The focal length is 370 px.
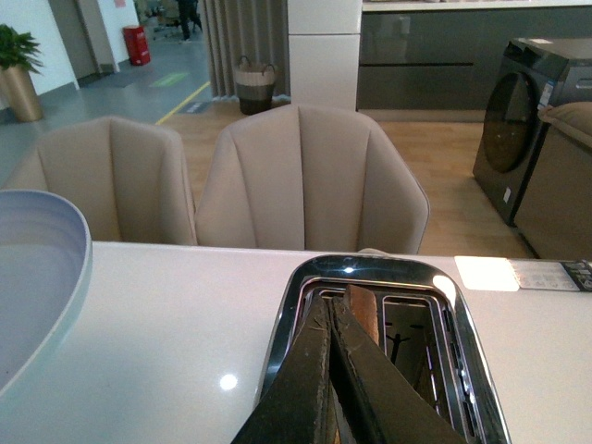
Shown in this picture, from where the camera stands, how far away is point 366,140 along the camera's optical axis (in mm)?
832

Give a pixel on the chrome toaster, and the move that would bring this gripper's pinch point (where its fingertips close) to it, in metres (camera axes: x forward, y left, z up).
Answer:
(467, 351), offset (0.161, -0.115, -0.067)

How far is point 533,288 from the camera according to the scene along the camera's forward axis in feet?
1.93

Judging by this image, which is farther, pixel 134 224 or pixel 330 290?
pixel 134 224

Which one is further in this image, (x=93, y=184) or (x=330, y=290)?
(x=93, y=184)

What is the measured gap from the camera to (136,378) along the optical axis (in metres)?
0.47

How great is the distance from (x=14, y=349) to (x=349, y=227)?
749 mm

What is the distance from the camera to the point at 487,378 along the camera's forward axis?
0.24 meters

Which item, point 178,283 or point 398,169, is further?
point 398,169

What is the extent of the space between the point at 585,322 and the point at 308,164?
22.99 inches

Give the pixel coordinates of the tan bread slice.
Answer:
(363, 314)

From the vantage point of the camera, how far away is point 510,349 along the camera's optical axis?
1.639ft

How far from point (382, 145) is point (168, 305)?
557mm

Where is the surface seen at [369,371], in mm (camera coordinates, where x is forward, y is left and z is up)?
(71, -14, -28)

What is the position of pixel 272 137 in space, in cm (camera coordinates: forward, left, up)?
(82.4, 5.2, 19.8)

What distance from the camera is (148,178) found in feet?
2.58

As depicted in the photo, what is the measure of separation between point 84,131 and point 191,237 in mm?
357

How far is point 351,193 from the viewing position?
861 mm

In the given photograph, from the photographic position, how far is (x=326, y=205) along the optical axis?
0.88 m
